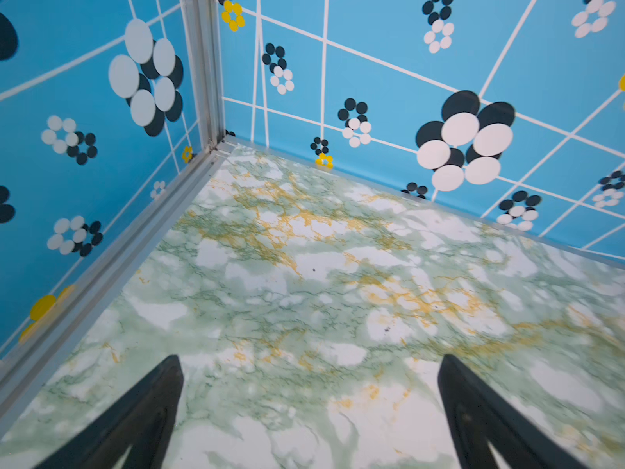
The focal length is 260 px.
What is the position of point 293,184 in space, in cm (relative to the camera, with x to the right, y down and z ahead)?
(-3.4, -8.7, 47.0)

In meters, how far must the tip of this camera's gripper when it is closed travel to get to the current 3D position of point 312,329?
0.236

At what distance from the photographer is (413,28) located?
1.174ft

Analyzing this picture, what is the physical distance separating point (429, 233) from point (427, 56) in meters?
0.259

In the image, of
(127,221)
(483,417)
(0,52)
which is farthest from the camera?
(127,221)

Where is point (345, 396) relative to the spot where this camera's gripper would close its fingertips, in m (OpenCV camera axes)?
(0.037, 0.115, 0.193)

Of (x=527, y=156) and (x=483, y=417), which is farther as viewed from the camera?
(x=527, y=156)

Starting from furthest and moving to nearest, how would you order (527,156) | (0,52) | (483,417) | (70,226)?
(527,156) → (70,226) → (0,52) → (483,417)

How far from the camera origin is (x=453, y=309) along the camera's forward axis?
1.237 feet

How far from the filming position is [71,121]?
27.1 cm

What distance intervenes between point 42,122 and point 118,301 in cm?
18.7

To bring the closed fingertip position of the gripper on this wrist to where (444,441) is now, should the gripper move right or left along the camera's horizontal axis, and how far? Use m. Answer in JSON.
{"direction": "right", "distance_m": 0.137}

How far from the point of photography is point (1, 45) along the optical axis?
0.199 m

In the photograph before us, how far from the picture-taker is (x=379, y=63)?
0.398 m

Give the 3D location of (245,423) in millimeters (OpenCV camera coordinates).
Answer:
(-64, 168, 262)

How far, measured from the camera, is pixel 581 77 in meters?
0.354

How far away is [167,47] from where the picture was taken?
364 mm

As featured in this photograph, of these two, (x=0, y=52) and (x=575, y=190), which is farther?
(x=575, y=190)

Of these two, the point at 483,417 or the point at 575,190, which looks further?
the point at 575,190

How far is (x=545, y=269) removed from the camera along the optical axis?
17.87 inches

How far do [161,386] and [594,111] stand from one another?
0.585 m

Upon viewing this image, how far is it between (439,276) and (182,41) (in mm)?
524

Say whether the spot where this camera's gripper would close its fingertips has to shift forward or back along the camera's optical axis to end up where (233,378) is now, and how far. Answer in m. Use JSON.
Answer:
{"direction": "forward", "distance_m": 0.184}

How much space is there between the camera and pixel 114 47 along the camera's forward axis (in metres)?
0.289

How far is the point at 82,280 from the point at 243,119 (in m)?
0.364

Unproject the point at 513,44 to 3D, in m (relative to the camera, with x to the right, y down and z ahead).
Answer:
(0.274, -0.243, 0.346)

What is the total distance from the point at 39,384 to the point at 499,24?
643mm
